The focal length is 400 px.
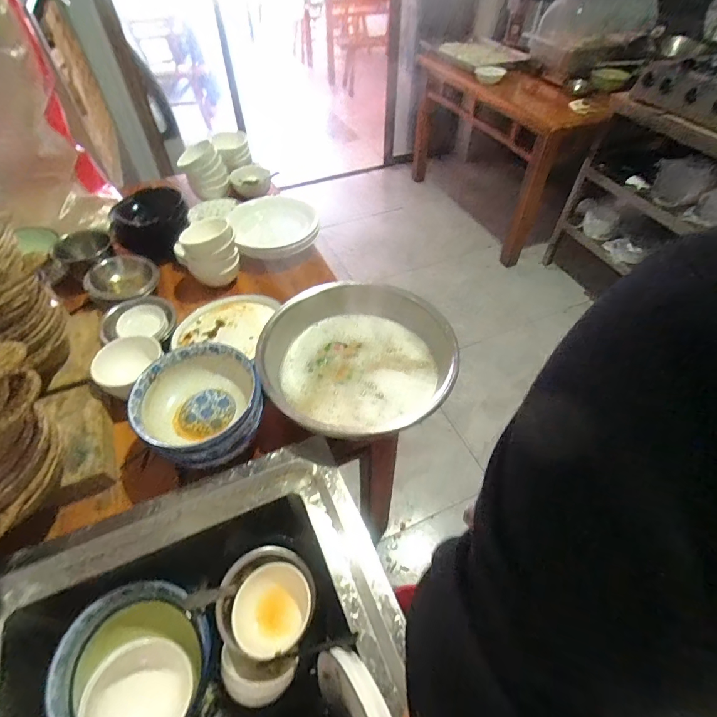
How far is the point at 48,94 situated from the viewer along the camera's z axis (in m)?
0.964

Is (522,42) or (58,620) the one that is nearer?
(58,620)

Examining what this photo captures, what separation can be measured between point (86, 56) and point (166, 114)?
548mm

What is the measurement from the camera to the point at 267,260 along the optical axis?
100.3 centimetres

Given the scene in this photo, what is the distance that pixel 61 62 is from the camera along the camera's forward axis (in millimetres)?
1357

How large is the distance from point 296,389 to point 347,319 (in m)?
0.198

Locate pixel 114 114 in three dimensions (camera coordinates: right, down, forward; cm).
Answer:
(-113.3, -113.3, 185.8)

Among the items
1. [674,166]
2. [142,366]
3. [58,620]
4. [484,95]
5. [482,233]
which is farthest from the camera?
[482,233]

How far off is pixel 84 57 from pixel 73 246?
1.225 m

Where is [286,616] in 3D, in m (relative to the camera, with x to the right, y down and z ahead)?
(-0.114, 0.407, 0.633)

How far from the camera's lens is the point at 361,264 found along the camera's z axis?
2166 millimetres

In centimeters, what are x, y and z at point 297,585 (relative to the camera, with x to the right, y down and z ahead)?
(-10.2, 37.8, 66.8)

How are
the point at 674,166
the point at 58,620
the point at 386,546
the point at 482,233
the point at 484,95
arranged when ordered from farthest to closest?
the point at 482,233, the point at 484,95, the point at 674,166, the point at 386,546, the point at 58,620

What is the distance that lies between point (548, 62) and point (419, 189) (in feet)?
2.955

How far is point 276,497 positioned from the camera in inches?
24.44

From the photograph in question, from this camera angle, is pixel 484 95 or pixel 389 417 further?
pixel 484 95

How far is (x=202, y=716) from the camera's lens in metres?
0.595

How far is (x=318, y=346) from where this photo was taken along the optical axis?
81.2cm

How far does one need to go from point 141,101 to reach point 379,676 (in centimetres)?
257.5

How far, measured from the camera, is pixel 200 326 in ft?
2.864

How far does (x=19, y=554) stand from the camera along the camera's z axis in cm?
56.6

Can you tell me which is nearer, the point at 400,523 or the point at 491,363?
the point at 400,523

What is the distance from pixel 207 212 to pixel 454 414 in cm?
109.5
